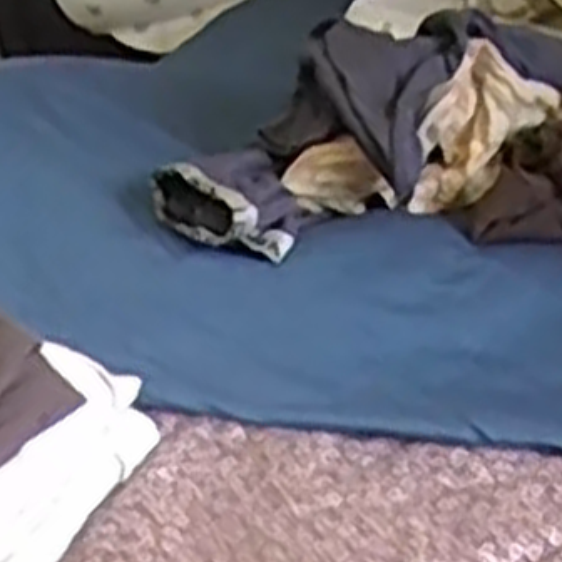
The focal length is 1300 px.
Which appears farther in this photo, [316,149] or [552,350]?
[316,149]

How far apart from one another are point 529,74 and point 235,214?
285 millimetres

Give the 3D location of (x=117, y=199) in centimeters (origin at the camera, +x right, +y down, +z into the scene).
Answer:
(-13.7, -6.9, 111.9)

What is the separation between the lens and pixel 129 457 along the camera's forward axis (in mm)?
891

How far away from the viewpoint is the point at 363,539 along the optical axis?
0.804m

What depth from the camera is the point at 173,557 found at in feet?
2.683

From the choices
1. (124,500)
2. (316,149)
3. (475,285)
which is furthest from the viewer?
(316,149)

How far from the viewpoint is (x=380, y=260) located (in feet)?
3.312

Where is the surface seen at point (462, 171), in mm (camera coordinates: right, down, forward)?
(149, -90, 1053)

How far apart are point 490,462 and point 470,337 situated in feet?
0.384

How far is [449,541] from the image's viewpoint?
0.789 meters

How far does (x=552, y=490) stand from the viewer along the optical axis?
2.649 feet

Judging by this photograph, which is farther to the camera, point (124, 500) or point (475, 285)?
point (475, 285)

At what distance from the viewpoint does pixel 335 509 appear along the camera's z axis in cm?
82.9

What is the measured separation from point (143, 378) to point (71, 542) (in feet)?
0.459

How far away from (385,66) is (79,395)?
39.8 cm

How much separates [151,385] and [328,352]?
0.127 m

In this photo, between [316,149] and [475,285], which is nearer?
[475,285]

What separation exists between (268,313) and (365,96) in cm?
19.3

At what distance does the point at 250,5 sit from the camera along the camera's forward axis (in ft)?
5.602

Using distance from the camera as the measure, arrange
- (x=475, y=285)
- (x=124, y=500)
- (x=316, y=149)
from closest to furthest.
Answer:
(x=124, y=500)
(x=475, y=285)
(x=316, y=149)

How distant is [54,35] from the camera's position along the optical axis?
6.006ft

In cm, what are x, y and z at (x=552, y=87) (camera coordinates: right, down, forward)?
(23.0, -16.4, 107.8)
